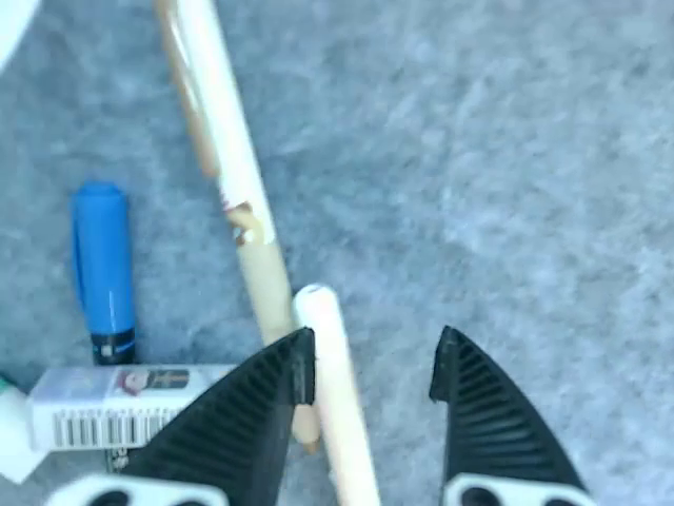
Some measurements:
will need to grip the blue cap, how wide is it
In meters, please. Answer: 0.015 meters
How long is the blue cap from one end to the other, in meters? Answer: 0.040 meters
Depth reading at the cream pen at pixel x=226, y=170, in meters? Answer: 0.114 meters
